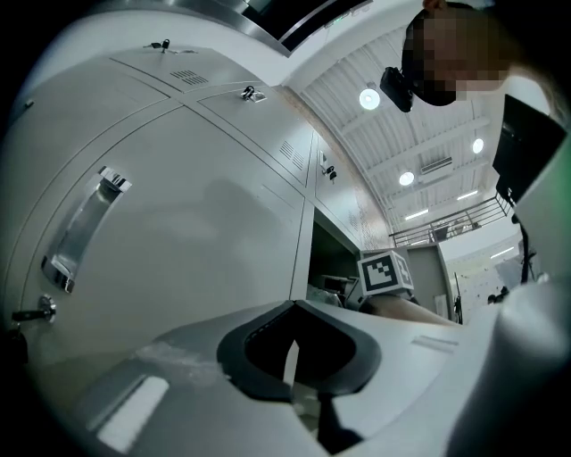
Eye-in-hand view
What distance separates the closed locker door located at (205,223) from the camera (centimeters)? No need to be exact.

around 12 centimeters

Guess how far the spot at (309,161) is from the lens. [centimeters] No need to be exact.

around 33 centimeters

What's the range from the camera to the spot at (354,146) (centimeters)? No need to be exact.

around 338 centimeters

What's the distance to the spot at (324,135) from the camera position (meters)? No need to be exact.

around 2.27 meters

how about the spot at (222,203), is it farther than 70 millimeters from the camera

yes

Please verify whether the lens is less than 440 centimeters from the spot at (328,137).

yes

